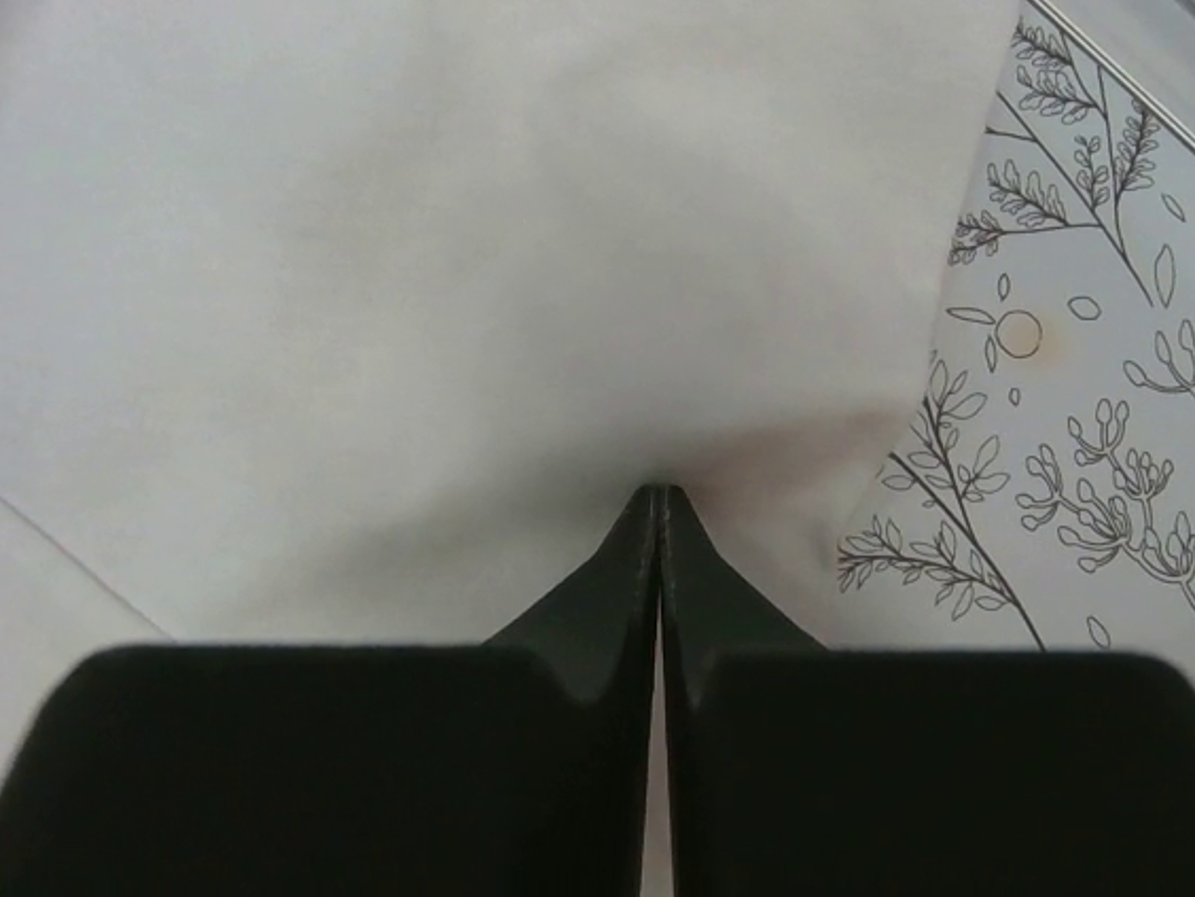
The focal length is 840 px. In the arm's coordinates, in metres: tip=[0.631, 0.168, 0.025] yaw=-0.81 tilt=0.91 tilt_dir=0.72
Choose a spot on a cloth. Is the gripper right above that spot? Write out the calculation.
Cloth: pixel (433, 217)
Going straight down, the gripper lands at: (657, 501)
Offset right in the image ≈ -0.042 m
Offset up in the image ≈ 0.053 m
Image right, in the arm's axes = (cos(yaw), sin(yaw)) = (cos(-0.81), sin(-0.81)) = (0.689, -0.724)
Image up, in the arm's axes = (-sin(yaw), cos(yaw)) = (0.724, 0.689)
Move = offset right * image right + offset up * image up = -0.042 * (0.689, -0.724) + 0.053 * (0.724, 0.689) = (0.009, 0.067) m
New position = tip + move = (0.631, 0.168) + (0.009, 0.067) = (0.640, 0.235) m
Length of the move = sqrt(0.009^2 + 0.067^2) = 0.068 m
Lined up (within 0.02 m)? 0.068 >= 0.02, so no
